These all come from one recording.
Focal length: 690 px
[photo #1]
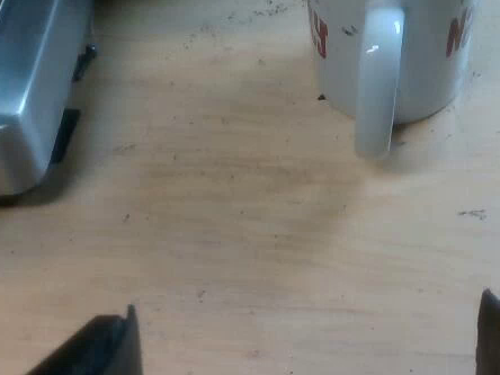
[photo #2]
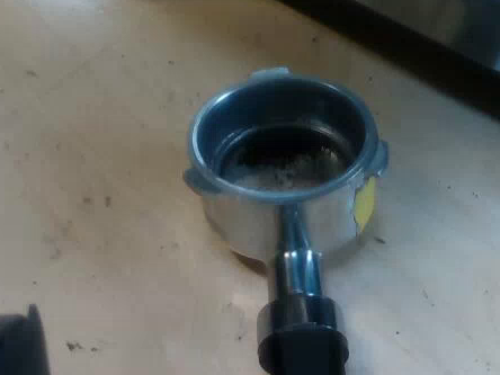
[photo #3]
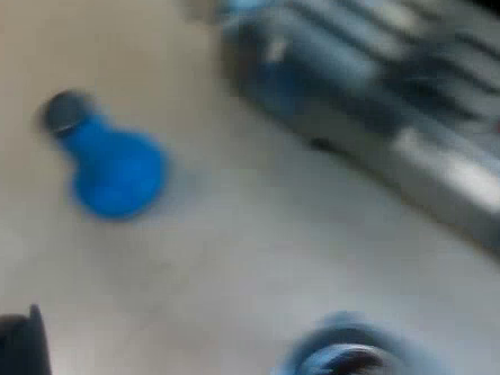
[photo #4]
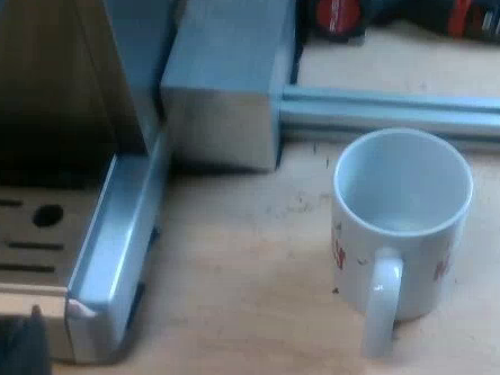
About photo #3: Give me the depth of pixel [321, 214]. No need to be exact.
I'd estimate 35 cm.

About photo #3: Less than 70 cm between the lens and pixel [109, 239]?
Yes

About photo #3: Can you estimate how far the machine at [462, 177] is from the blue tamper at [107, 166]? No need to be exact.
Estimated: 17 cm.

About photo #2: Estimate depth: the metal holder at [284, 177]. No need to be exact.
Around 24 cm.

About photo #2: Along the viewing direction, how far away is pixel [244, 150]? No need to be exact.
About 24 cm.

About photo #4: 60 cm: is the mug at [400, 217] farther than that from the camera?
No

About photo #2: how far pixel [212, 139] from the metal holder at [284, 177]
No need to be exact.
About 3 cm apart.

